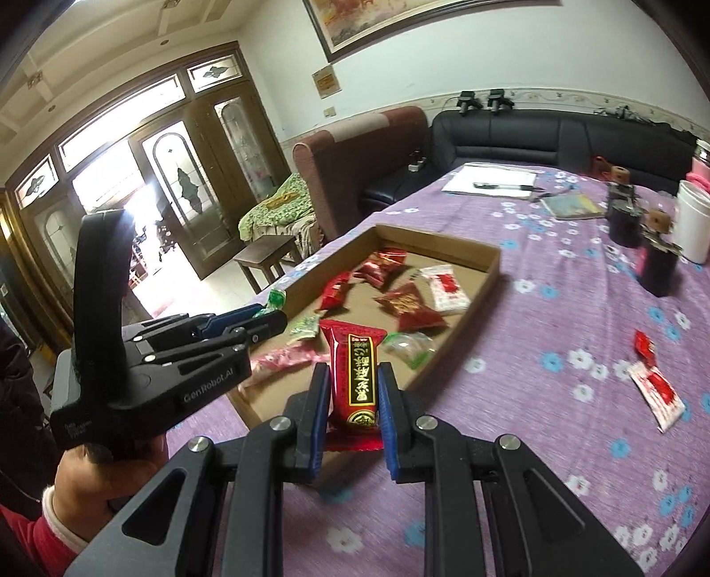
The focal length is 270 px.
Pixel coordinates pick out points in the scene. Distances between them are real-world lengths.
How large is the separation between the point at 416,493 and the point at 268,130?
11.923 feet

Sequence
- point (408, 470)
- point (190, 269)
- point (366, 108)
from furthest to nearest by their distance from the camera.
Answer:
point (190, 269)
point (366, 108)
point (408, 470)

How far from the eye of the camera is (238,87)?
231.9 centimetres

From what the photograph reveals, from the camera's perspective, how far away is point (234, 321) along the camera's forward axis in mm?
197

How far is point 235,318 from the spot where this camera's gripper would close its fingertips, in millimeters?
118

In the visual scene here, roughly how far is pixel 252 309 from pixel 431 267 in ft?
0.696

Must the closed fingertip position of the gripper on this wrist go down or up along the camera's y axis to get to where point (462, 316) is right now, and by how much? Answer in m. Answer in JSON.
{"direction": "up", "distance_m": 0.022}

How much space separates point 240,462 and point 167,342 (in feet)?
0.477

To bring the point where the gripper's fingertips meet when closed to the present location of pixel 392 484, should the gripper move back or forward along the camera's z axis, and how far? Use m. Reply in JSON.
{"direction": "forward", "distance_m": 0.033}

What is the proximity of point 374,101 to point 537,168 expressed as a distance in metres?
1.822

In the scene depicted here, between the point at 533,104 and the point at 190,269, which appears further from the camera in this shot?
the point at 190,269

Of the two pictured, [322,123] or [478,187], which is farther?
[322,123]

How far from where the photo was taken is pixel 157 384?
0.314 feet

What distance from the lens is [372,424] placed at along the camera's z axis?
9.9 cm

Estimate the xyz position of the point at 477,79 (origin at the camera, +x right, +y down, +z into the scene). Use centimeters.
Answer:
(75.7, -134.1, 113.3)

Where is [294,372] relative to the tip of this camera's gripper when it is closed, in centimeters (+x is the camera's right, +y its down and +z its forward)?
(-6.2, 4.0, 14.4)

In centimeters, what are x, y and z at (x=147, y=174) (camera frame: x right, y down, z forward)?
(-217.2, -131.0, 204.1)

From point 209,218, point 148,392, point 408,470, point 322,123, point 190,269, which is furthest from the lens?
point 190,269

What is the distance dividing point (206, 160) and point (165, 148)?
20.59 inches

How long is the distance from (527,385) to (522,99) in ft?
5.545

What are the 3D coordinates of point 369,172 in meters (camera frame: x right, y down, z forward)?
(0.093, -0.722, 1.441)

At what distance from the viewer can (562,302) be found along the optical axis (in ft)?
0.746

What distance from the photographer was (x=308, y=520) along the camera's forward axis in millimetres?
150

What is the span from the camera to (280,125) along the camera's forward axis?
109.95 inches

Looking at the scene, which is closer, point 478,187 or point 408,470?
point 408,470

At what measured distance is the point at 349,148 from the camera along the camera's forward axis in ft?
4.259

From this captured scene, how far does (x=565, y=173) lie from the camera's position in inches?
16.97
